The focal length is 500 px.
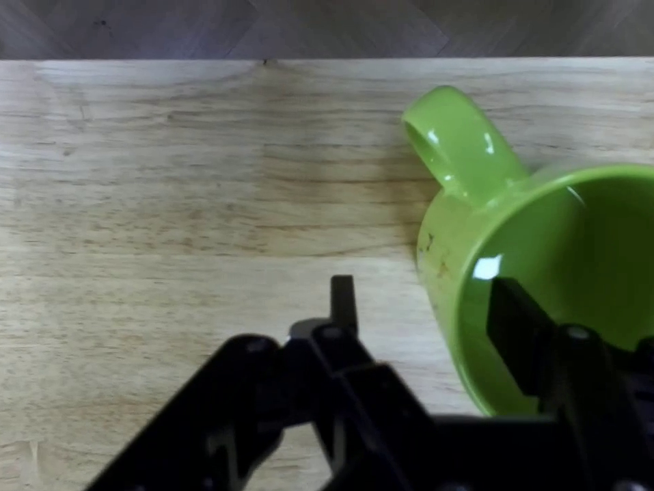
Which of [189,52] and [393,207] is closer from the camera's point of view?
[393,207]

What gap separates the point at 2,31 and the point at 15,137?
2.872ft

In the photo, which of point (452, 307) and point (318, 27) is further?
point (318, 27)

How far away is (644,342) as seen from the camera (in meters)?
0.119

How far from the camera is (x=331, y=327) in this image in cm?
12.7

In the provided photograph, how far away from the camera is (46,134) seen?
0.231 metres

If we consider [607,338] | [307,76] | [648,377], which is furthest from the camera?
[307,76]

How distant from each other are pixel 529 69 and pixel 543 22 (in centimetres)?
75.6

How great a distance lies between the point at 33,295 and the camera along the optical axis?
0.812 feet

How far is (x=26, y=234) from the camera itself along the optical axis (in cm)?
24.1

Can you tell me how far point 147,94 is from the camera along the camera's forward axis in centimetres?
22.4

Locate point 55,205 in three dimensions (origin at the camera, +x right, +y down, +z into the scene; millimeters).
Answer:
(-127, -19, 237)

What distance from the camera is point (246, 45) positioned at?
886mm

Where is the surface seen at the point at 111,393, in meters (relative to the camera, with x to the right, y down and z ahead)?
(-0.109, 0.075, 0.256)

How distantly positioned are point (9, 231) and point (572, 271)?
26.0 centimetres

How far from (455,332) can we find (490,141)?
5.4 cm

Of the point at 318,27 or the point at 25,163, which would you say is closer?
the point at 25,163

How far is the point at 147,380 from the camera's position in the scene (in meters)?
0.253

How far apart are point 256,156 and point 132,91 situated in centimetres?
6.1

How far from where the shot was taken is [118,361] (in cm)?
25.2

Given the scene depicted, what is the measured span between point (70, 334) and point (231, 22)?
2.512 ft

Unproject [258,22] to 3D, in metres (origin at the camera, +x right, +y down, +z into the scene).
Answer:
(-0.119, -0.388, 0.878)

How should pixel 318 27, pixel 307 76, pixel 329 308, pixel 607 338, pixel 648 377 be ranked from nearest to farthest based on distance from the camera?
pixel 648 377, pixel 607 338, pixel 307 76, pixel 329 308, pixel 318 27
